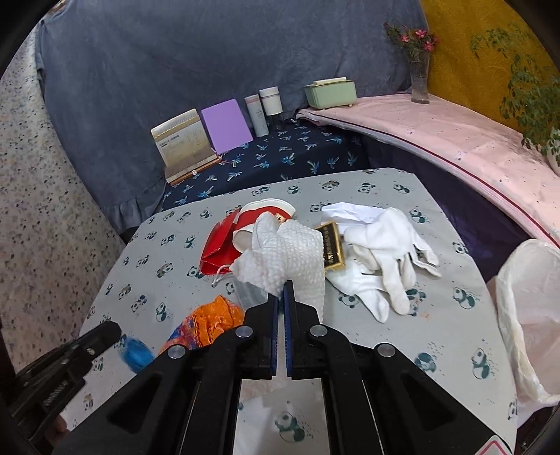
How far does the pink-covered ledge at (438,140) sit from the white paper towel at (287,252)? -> approximately 460 mm
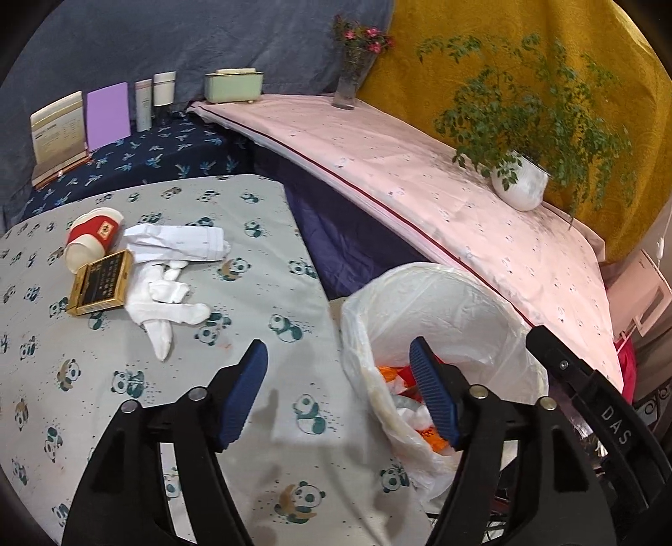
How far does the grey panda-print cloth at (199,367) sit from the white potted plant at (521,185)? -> approximately 711 mm
